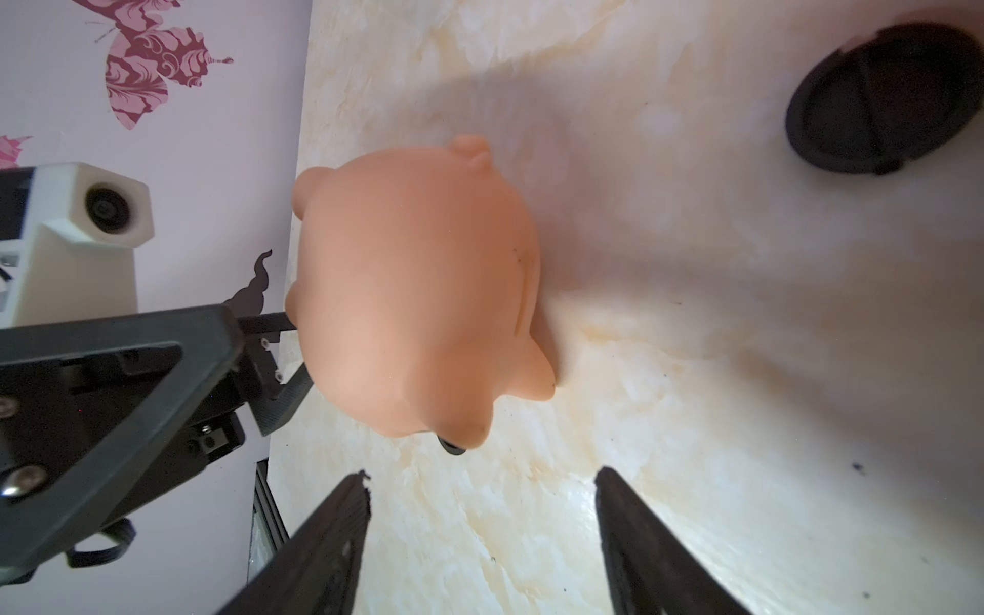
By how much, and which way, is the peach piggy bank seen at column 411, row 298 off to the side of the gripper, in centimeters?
2.4 cm to the left
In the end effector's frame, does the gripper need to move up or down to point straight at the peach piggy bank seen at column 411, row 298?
up
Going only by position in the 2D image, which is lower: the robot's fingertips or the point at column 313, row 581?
the point at column 313, row 581
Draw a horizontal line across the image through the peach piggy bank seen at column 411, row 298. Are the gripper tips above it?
no
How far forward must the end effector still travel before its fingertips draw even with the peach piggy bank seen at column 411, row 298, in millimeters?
41 mm
